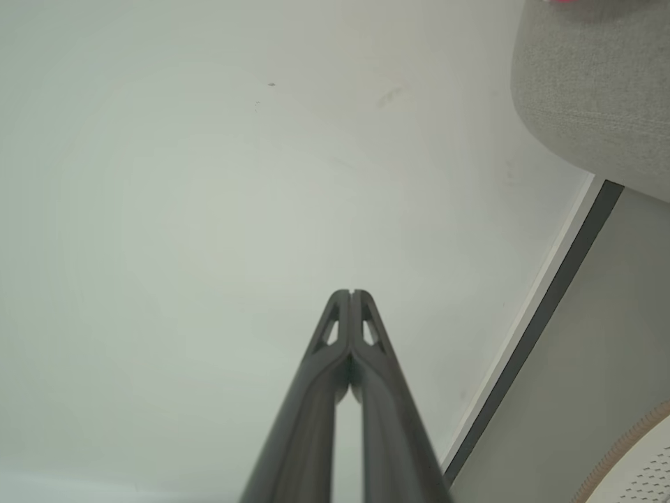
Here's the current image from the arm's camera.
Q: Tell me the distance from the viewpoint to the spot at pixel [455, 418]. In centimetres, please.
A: 75.3 centimeters
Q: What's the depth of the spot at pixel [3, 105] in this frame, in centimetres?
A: 49.7 centimeters
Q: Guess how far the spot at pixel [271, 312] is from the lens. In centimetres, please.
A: 63.8 centimeters
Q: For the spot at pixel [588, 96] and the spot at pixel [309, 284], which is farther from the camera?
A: The spot at pixel [309, 284]
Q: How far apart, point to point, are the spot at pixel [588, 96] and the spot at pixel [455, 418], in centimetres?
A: 72.5 centimeters
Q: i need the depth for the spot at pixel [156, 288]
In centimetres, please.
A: 61.8 centimeters
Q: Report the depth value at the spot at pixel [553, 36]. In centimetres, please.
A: 27.2 centimeters
